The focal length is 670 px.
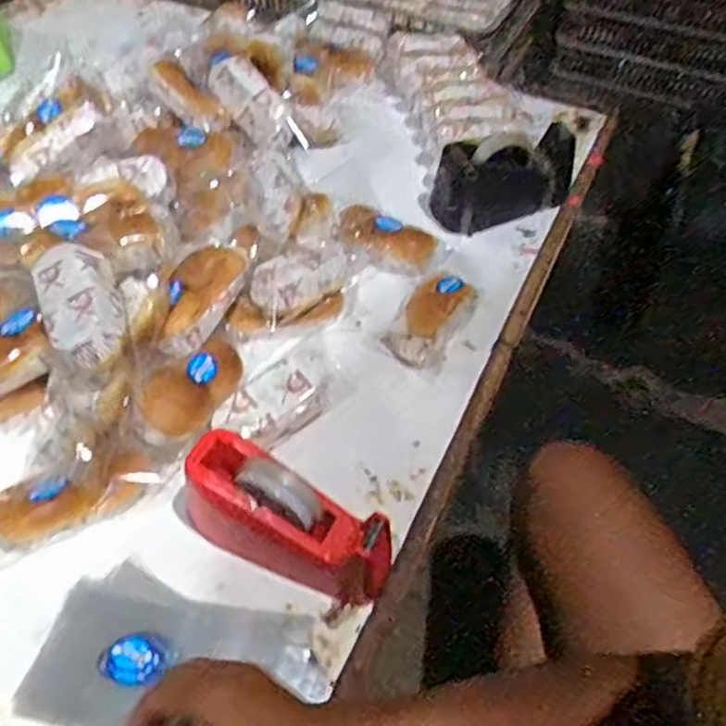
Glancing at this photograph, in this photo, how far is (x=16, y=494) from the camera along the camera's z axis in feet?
2.05

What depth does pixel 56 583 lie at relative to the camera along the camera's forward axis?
626 mm

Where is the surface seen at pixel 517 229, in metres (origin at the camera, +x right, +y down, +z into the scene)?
(0.218, -0.189, 0.942)

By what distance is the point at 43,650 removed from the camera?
0.58 m

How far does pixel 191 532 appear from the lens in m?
0.66

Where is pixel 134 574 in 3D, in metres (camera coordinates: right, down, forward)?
(-0.215, 0.199, 0.626)

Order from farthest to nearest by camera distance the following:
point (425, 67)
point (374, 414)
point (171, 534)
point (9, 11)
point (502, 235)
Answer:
point (9, 11)
point (425, 67)
point (502, 235)
point (374, 414)
point (171, 534)

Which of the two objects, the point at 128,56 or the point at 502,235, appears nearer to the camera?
the point at 502,235

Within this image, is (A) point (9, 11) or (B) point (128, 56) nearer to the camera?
(B) point (128, 56)

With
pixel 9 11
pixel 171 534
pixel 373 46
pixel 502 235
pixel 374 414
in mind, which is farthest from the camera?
pixel 9 11

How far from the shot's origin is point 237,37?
3.339 feet

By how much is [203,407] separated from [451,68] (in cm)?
71.3

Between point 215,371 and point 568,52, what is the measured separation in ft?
4.03

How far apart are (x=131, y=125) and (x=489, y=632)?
834 millimetres

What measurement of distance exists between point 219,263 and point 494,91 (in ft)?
1.90

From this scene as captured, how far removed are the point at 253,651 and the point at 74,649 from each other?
154 millimetres

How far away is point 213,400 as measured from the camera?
711 millimetres

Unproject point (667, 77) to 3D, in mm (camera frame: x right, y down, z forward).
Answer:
(638, -599, 1396)

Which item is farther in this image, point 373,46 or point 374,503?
point 373,46

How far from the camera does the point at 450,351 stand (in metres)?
0.81

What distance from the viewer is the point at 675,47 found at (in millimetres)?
1298

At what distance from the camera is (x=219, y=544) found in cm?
64.7

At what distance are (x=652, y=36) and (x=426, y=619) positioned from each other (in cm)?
125.4
